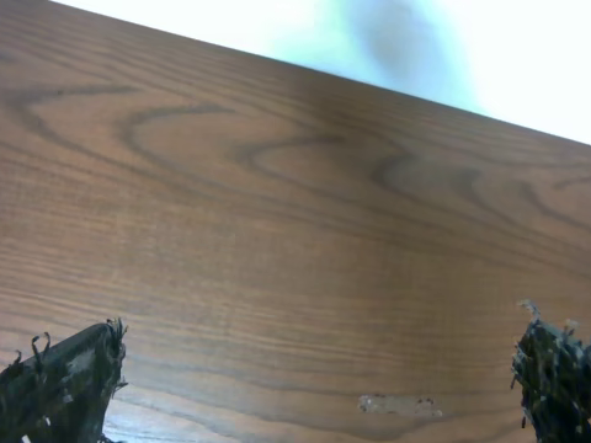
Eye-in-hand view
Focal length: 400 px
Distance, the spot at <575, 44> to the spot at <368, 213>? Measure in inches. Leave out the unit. 8.7
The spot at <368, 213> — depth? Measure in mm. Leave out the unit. 389
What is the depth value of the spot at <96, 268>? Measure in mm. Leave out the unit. 341
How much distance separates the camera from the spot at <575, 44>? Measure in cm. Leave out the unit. 31.6
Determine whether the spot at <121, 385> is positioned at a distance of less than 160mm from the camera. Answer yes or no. No.
